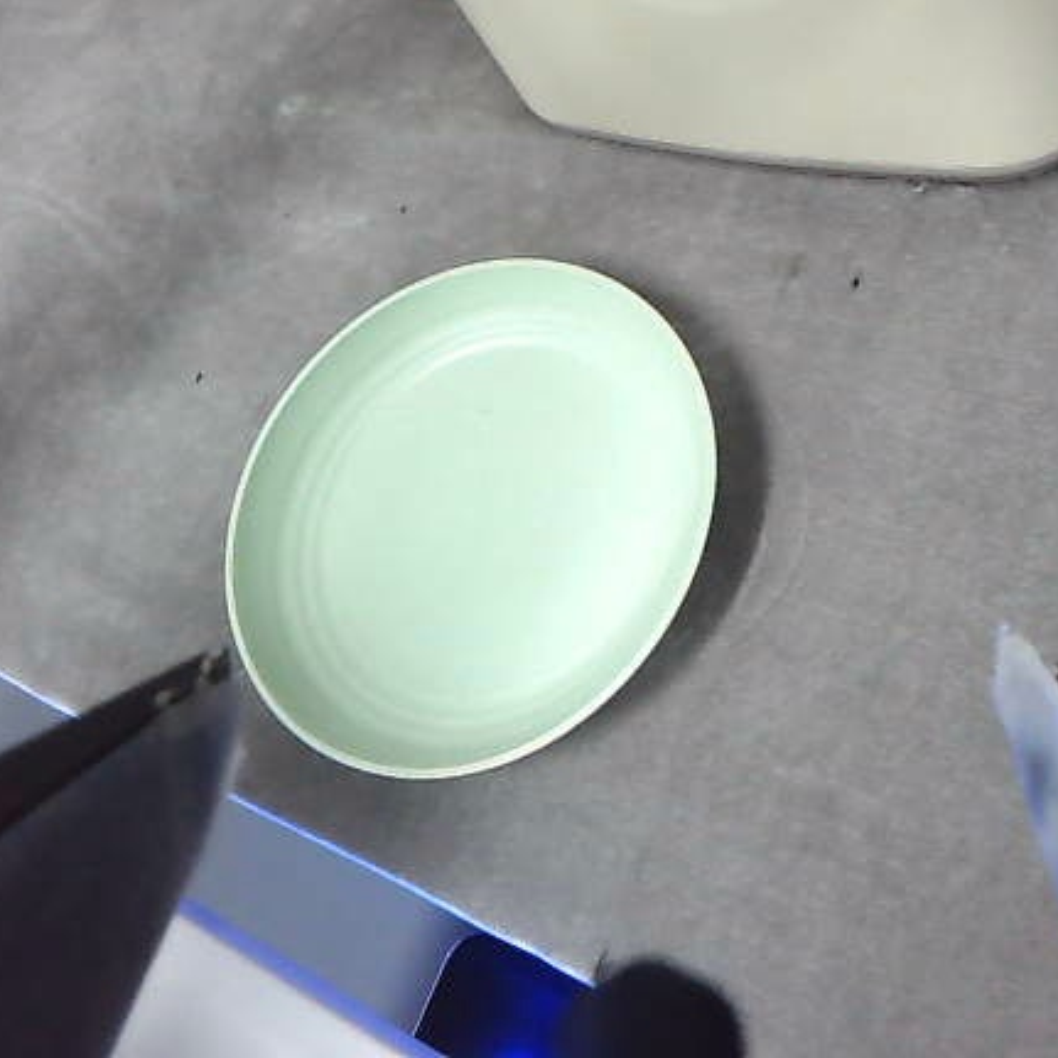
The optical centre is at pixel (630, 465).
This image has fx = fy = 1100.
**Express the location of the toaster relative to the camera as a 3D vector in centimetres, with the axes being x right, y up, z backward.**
(9.2, 12.6, -32.1)

